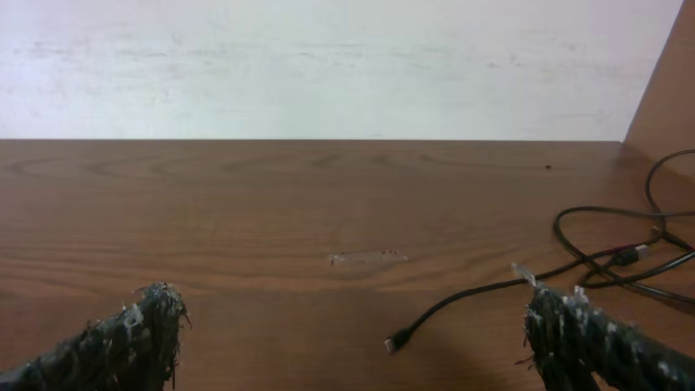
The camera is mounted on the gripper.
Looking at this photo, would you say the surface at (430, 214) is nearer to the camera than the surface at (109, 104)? Yes.
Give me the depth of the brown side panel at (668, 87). Approximately 22.2 inches.
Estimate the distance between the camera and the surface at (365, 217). The surface at (365, 217) sits about 16.6 inches away.
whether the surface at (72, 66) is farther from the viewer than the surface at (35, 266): Yes.
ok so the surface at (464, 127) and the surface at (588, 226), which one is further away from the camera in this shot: Farther: the surface at (464, 127)
